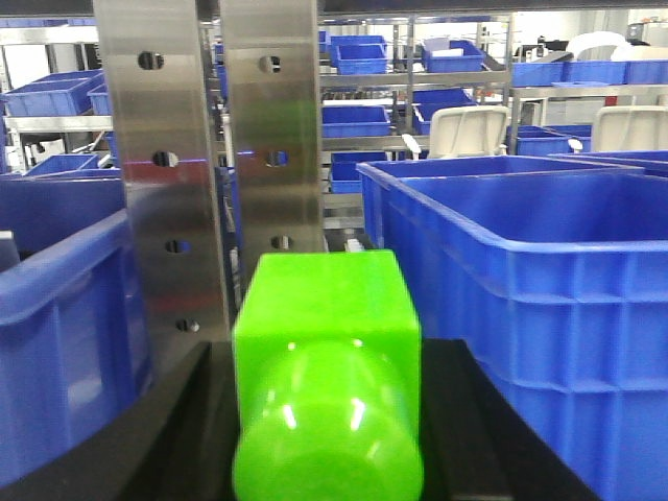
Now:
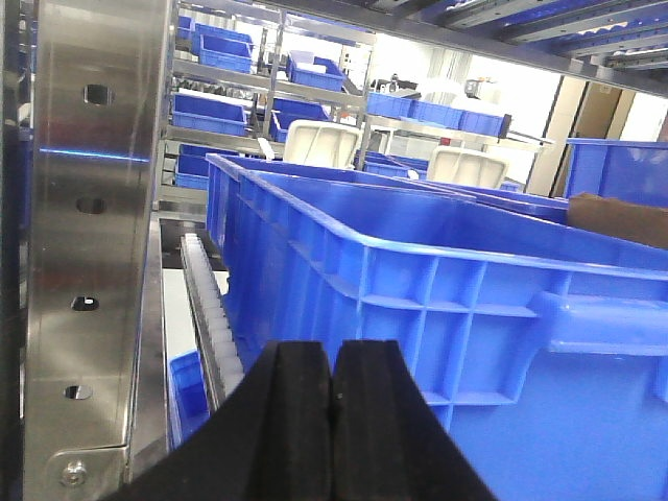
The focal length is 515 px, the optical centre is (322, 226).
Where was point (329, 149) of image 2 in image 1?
[476, 133]
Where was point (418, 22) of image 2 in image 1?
out of view
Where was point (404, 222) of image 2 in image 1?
[563, 206]
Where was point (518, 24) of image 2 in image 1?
out of view
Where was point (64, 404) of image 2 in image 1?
hidden
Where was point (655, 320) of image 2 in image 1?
out of view
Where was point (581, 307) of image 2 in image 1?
out of view
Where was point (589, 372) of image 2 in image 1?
out of view
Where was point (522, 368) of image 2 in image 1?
out of view
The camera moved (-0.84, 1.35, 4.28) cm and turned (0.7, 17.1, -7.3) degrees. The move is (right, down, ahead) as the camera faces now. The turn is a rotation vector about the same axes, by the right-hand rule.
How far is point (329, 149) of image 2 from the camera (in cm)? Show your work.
Match in image 1: (476, 133)
Lens distortion: small
With the camera's turn undone = (476, 133) rotated by (-0.7, -17.1, 7.3) degrees = (328, 153)
Shift in y = 153 - 149 = 4 px, too small to triangulate
Depth by eye ≈ 244.4 cm
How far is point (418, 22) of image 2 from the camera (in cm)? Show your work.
Match in image 1: out of view, so can't triangulate
Depth by eye ≈ 103.1 cm
